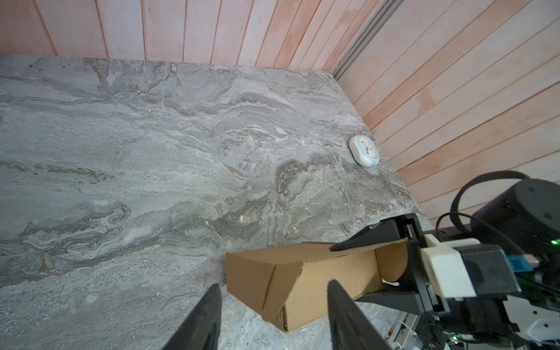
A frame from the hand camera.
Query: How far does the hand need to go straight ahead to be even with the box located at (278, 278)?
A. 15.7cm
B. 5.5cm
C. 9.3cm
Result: B
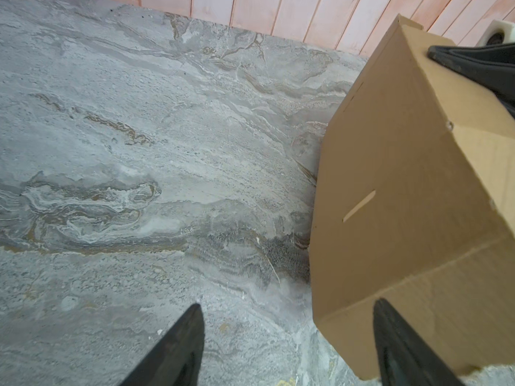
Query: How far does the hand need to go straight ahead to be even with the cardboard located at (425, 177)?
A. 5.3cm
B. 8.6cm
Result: A
